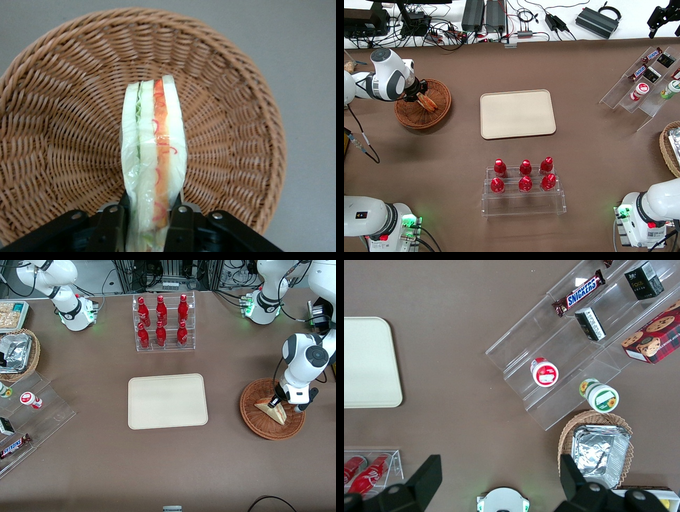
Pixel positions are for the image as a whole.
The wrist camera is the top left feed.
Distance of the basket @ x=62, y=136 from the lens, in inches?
8.9
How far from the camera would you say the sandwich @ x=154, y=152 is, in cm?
13.8
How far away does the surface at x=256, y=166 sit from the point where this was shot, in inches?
8.7
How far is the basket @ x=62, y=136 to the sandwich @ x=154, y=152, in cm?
14.0
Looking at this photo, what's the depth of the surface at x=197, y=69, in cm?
22.4
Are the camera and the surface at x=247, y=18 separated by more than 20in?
Nope
